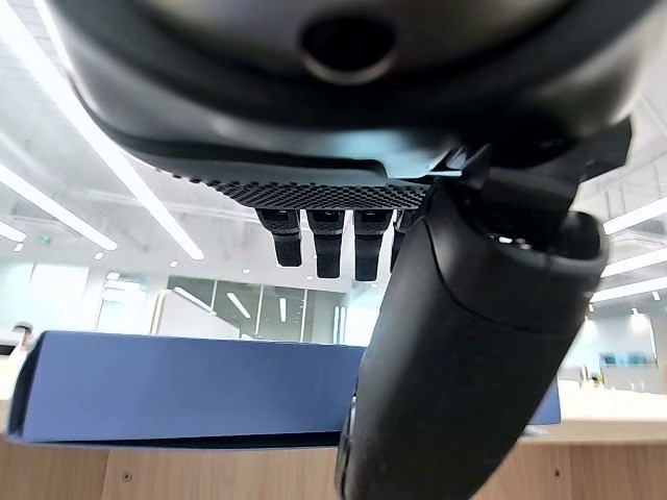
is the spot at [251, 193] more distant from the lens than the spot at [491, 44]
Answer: Yes.
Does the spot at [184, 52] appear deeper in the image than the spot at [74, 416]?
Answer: No.
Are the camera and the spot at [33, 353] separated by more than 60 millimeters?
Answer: Yes.
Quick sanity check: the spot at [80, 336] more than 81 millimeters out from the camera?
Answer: Yes.
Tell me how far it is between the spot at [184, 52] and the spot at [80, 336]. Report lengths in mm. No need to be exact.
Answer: 118 millimeters.
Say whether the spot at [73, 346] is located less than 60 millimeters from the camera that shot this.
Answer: No.
